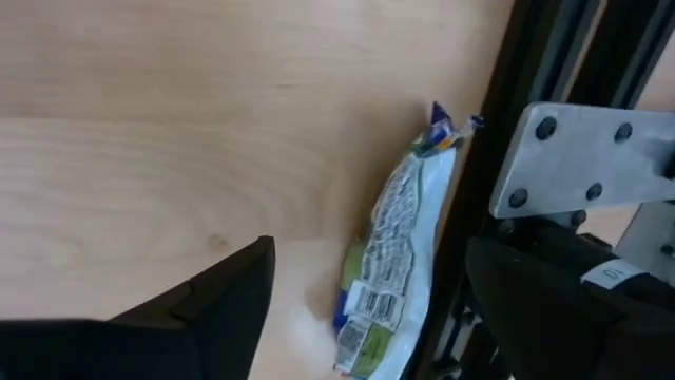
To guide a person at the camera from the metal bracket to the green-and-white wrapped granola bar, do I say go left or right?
Left.
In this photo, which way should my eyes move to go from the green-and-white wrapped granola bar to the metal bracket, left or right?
Right.
